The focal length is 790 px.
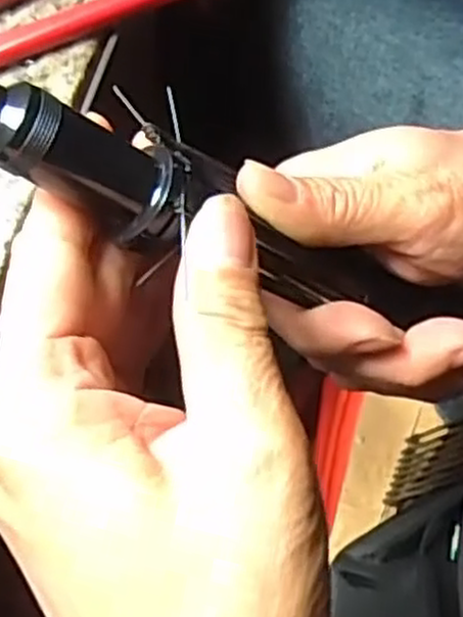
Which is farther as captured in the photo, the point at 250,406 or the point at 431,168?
the point at 431,168

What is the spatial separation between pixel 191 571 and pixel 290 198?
9.6 centimetres

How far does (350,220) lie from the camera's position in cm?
21.2

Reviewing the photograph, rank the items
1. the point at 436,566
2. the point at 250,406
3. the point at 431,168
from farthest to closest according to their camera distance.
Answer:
the point at 436,566 > the point at 431,168 > the point at 250,406

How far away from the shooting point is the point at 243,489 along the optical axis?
0.147 meters

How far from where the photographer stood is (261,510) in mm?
147

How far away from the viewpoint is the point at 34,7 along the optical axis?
1.040ft

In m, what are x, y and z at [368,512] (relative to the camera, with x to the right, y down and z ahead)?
(0.083, 0.124, 0.513)

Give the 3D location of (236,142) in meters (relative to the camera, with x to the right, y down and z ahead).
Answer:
(0.003, -0.105, 0.496)

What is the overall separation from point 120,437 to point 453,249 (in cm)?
11.9

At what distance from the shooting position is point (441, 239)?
0.224 metres

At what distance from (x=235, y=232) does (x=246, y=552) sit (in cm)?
6.5

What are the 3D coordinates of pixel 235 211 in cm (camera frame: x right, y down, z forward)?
(0.1, -2.1, 17.2)

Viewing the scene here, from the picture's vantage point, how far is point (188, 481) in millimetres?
149

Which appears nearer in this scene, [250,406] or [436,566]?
[250,406]

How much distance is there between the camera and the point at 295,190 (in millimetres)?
205

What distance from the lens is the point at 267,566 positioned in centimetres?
14.6

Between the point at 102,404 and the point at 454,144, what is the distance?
14.0 cm

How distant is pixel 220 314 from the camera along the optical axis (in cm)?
16.5

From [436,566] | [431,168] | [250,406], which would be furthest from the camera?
[436,566]

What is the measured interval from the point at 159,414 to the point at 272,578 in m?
0.036

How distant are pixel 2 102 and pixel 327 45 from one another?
0.353 metres
